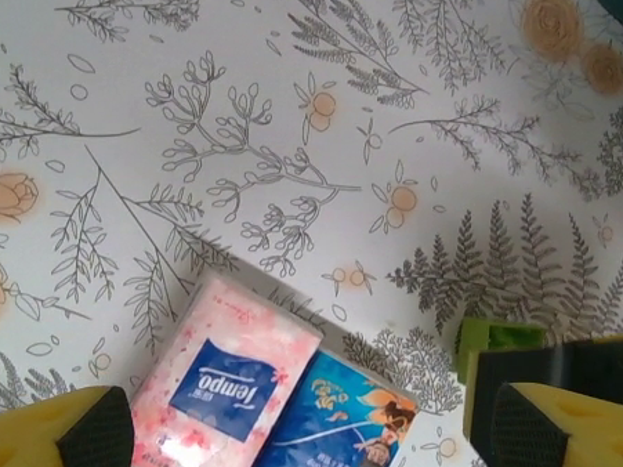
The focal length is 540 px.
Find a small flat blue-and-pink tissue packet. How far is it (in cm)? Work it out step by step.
Location: (217, 394)
Edges: (158, 360), (273, 424)
Size in the image = sqrt((273 - 158)^2 + (424 - 360)^2) = 132 px
True size: about 5.0 cm
Depth = focal length * true size / size in the image = 540 * 5.0 / 132 = 20.5 cm
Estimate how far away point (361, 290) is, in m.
0.246
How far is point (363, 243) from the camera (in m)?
0.247
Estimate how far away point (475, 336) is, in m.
0.248
